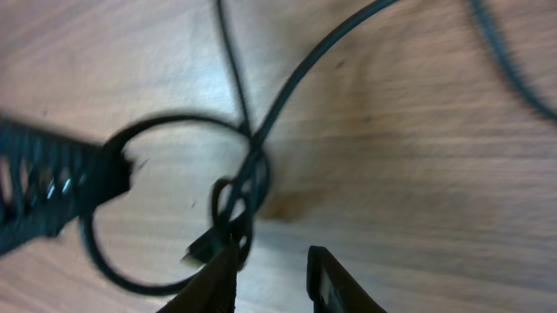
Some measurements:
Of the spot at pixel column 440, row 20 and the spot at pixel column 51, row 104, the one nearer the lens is the spot at pixel column 440, row 20.
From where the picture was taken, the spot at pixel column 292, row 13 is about 185mm away.
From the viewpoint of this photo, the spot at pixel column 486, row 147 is 142mm away.
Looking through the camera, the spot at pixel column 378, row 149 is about 166mm away.
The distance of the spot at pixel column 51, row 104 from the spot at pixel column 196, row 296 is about 362mm.
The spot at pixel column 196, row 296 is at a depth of 61mm.
